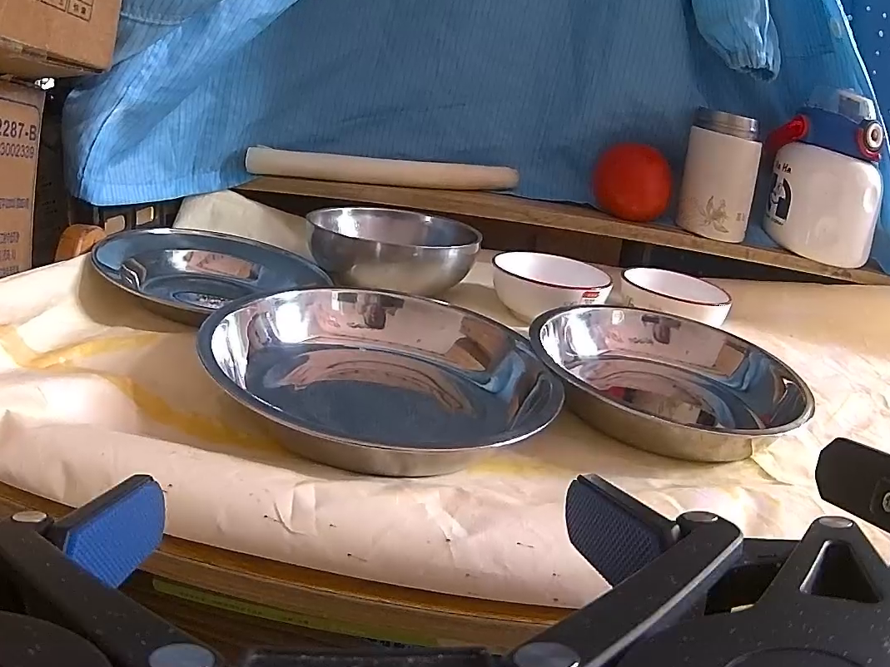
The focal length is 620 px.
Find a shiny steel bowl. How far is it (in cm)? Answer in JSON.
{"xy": [365, 248], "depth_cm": 39.7}
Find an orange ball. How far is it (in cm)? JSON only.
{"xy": [633, 176], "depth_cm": 47.4}
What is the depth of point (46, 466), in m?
0.195
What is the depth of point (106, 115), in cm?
36.4
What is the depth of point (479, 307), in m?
0.438
